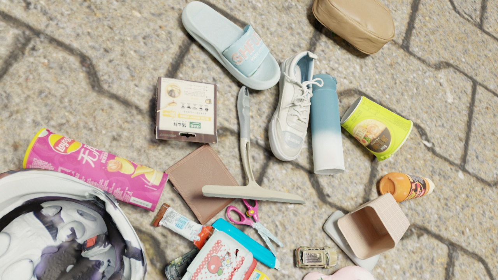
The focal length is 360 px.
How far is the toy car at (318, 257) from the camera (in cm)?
69.6
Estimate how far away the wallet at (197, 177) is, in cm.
66.1
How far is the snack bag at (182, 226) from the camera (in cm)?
62.1
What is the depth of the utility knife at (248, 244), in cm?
66.3
